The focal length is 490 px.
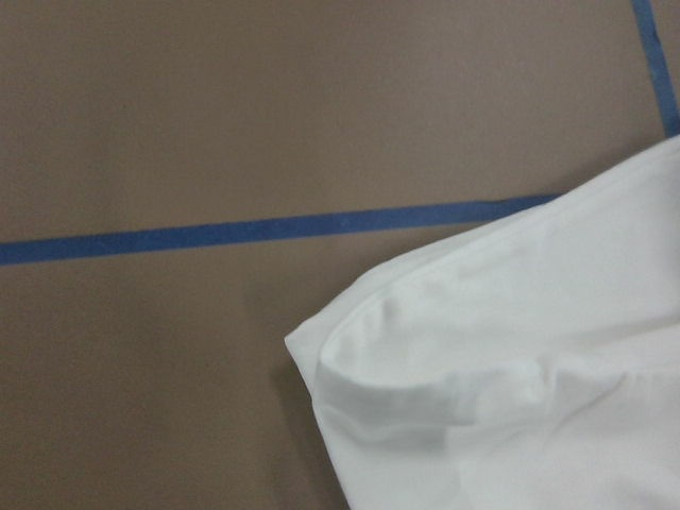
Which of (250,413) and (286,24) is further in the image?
(286,24)

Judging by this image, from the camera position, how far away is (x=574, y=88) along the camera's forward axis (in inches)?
9.66

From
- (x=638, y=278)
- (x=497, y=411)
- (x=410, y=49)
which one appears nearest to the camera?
(x=497, y=411)

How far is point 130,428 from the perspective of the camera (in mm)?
210

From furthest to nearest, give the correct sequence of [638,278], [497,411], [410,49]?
[410,49], [638,278], [497,411]

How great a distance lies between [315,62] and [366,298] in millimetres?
122

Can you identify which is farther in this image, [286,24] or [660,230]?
[286,24]

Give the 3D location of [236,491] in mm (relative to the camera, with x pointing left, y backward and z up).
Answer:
(44, -207, -98)

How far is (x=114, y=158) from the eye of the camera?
0.232 metres

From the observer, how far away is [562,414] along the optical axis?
0.656ft

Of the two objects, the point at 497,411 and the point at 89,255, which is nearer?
the point at 497,411

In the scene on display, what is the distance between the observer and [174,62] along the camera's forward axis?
0.242 m

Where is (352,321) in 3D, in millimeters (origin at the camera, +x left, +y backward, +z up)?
(-5, -204, -26)

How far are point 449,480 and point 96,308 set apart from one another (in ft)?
0.549

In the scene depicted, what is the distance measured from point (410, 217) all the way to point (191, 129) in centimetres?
11.2

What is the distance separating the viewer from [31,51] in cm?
24.1

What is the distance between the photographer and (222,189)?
231 millimetres

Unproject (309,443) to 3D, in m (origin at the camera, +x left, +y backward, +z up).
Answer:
(0.013, -0.211, -0.079)

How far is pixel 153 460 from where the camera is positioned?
0.683ft

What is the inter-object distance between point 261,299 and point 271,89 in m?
0.102

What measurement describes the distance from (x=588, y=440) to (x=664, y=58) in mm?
193

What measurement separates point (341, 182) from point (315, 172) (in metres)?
0.013

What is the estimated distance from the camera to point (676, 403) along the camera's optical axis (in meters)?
0.203
